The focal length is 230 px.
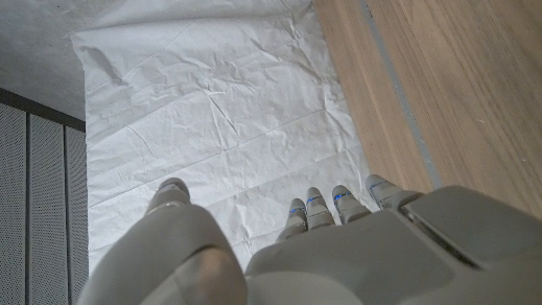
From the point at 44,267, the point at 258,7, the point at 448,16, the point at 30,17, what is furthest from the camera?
the point at 44,267

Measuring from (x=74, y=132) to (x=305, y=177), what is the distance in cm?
166.3

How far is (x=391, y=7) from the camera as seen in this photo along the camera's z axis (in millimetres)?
298

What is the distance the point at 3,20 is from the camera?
0.892m

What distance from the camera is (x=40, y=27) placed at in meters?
0.948

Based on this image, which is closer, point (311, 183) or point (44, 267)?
point (311, 183)

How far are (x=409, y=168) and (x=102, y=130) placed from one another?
874 millimetres

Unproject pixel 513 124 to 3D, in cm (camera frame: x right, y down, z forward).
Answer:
(17.1, -1.7, 17.4)

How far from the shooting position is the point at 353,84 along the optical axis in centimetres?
51.7

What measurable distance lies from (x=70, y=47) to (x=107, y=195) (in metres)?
0.801

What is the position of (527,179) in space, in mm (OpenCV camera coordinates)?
(181, 18, 172)

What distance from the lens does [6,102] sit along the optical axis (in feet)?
3.792

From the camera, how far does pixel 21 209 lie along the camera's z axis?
3.543ft

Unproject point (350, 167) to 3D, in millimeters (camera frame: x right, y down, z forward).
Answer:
(192, 36, 573)

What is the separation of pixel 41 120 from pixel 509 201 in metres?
1.898

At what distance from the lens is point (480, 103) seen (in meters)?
0.197

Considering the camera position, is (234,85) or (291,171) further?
(234,85)

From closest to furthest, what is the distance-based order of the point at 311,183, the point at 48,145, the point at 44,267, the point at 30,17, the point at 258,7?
the point at 311,183 < the point at 258,7 < the point at 30,17 < the point at 44,267 < the point at 48,145

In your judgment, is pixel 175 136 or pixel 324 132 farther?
pixel 175 136

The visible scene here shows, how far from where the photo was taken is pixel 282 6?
712 mm

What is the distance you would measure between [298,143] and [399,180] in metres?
0.263

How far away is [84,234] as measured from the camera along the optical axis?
1350mm

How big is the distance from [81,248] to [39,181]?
1.387 feet
